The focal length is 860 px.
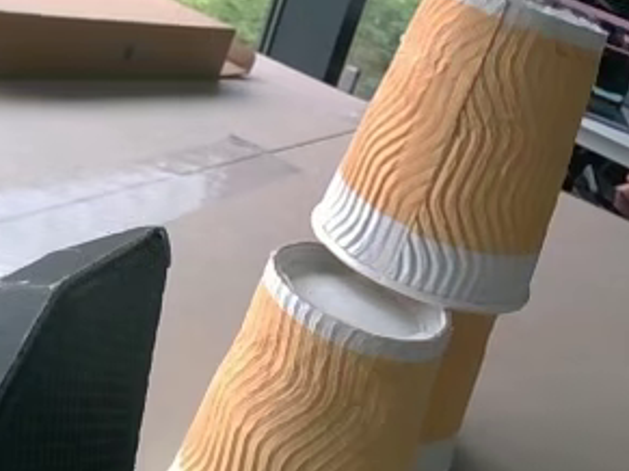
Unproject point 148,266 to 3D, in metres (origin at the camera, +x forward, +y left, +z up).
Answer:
(0.096, 0.018, -0.003)

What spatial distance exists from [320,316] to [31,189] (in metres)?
0.26

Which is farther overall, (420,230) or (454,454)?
(454,454)

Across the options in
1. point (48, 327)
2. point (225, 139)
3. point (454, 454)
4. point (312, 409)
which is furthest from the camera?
point (225, 139)

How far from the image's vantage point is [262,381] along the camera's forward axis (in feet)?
0.74

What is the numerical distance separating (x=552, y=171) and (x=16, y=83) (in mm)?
415

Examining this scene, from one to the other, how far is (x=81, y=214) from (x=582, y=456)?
256mm

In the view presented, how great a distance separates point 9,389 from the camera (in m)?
0.07

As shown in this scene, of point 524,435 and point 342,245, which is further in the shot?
point 524,435

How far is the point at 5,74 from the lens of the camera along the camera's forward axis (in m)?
0.55

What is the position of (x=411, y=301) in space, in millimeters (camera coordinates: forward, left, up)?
(243, -28, -19)

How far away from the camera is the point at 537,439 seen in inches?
14.24

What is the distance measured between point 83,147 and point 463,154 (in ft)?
1.05

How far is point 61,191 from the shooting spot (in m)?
0.44

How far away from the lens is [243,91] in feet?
2.40

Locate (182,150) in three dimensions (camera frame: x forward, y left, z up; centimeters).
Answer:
(54.9, 8.2, 5.4)

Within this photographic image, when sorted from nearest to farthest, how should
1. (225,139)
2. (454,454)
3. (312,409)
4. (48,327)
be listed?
1. (48,327)
2. (312,409)
3. (454,454)
4. (225,139)

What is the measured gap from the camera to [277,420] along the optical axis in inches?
8.89

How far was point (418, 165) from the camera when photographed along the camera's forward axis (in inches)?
9.13

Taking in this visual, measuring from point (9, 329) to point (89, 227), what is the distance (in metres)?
0.35

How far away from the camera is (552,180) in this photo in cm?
23.8

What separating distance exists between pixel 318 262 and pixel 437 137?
52 mm

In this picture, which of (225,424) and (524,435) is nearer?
(225,424)
